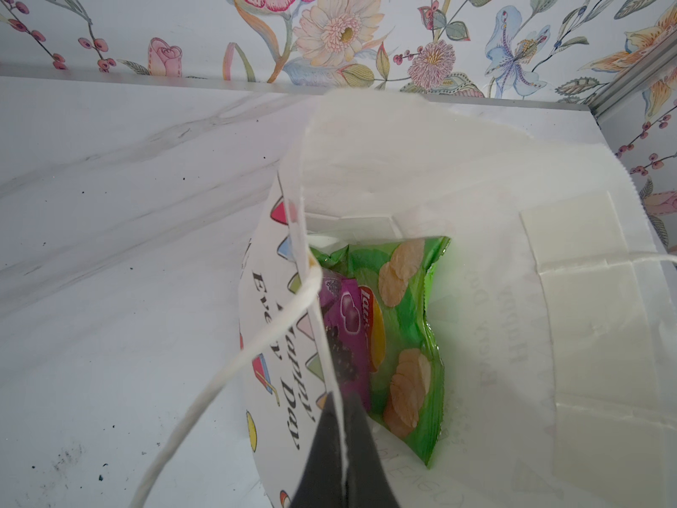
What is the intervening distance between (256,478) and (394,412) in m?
0.170

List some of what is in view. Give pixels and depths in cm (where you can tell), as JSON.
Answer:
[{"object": "purple grape pack", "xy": [350, 335]}, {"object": "green chip bag", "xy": [407, 335], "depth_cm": 22.6}]

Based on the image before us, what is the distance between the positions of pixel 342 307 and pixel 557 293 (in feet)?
0.506

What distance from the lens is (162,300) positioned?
1.093 feet

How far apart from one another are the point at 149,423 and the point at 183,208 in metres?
0.228

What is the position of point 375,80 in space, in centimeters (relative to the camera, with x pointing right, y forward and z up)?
(7.0, 53.0, 30.7)

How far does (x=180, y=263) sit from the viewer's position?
350 millimetres

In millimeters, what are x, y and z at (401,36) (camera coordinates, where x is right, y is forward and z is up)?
(106, 467, 342)

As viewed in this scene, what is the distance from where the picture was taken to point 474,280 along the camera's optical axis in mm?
212

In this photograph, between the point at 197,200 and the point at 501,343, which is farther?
the point at 197,200

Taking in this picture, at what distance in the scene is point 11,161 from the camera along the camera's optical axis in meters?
0.350

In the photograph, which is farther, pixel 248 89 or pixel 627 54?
pixel 627 54

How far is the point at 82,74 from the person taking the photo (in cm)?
42.2

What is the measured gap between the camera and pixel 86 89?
0.402 metres

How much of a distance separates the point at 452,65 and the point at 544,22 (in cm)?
16.2

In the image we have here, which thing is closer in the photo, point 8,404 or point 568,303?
point 568,303

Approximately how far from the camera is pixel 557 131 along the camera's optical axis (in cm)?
58.1

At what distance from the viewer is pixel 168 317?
0.329 m
